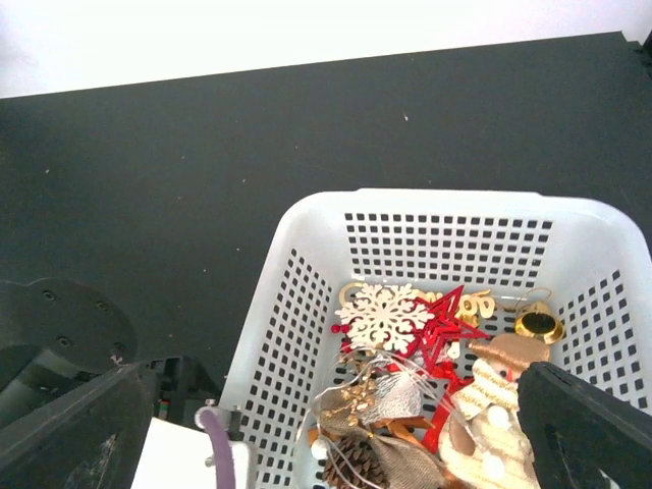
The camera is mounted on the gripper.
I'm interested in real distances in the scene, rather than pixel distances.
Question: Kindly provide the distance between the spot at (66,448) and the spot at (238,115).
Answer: About 0.561 meters.

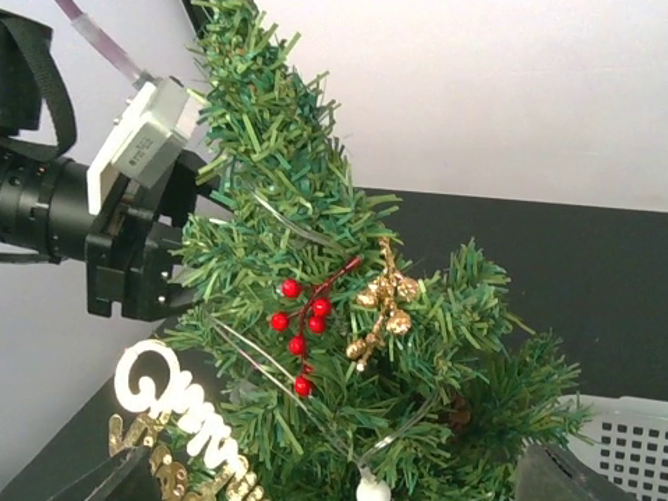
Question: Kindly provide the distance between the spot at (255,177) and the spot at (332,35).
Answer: About 0.646 meters.

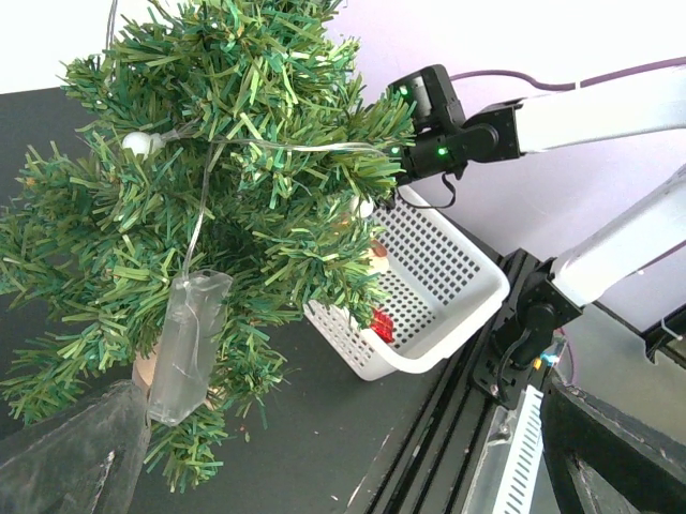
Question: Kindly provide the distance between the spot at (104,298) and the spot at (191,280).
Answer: About 0.038 meters.

